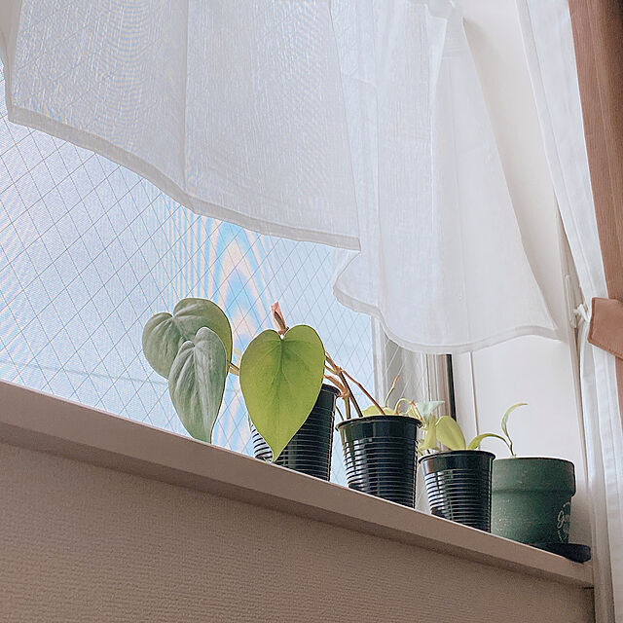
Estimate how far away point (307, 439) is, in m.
0.95
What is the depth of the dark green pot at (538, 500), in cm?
126.0
